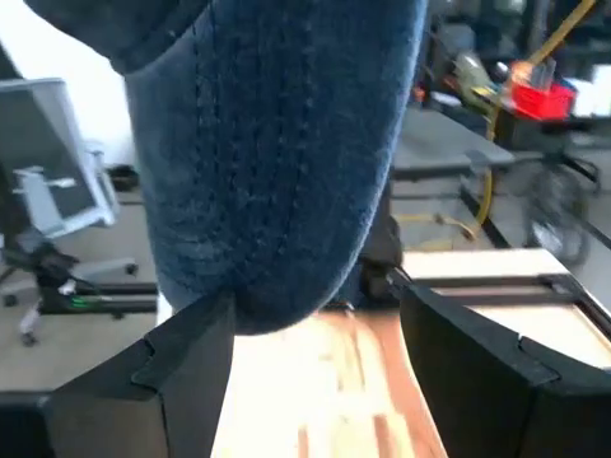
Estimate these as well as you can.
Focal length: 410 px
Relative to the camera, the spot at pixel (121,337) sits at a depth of 192.3 cm.
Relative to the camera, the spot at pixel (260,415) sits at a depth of 58.1 cm.
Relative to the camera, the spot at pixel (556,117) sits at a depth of 221.9 cm.
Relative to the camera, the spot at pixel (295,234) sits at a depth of 10.1 cm.
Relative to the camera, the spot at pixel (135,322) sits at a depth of 201.3 cm.
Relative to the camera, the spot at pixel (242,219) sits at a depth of 10.2 cm.
